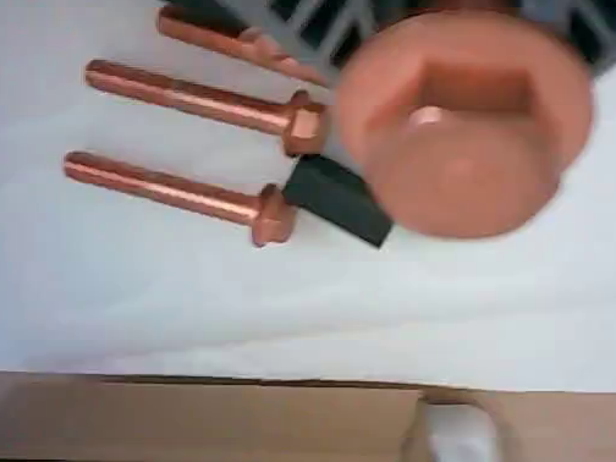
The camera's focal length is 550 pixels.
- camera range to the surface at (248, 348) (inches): 13
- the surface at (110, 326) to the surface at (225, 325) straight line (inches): 3
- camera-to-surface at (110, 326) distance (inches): 13
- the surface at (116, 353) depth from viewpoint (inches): 13
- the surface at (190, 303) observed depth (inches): 13
